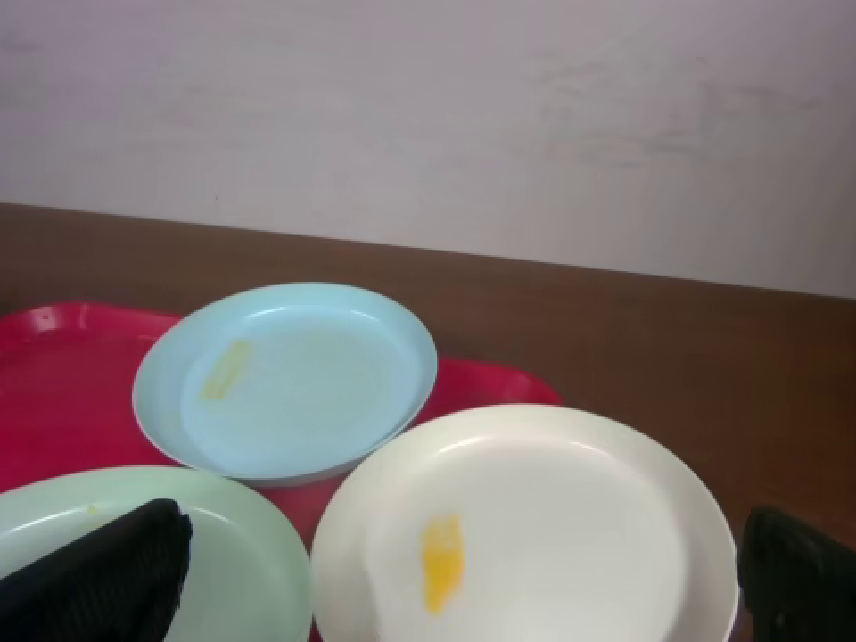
**Question:** Quick sanity check: is the white plate at (575,518) closer than 50 centimeters to the end effector tips?
**Answer:** yes

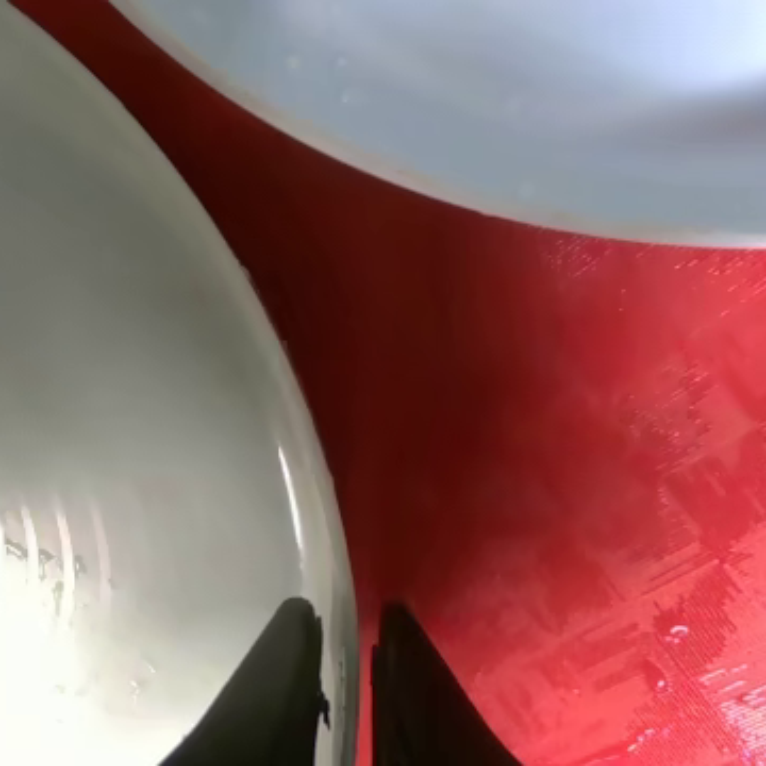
**Question:** Quick sanity check: is the white plate at (41,477) closer than 3 centimeters to the end effector tips?
**Answer:** no

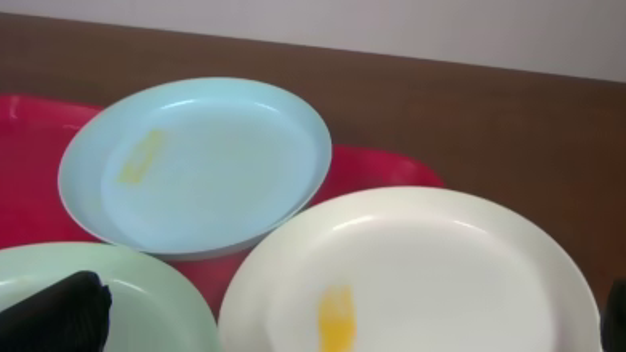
**Question:** Quick sanity check: is the white plate at (476,319) closer than 40 centimeters to the end effector tips?
**Answer:** yes

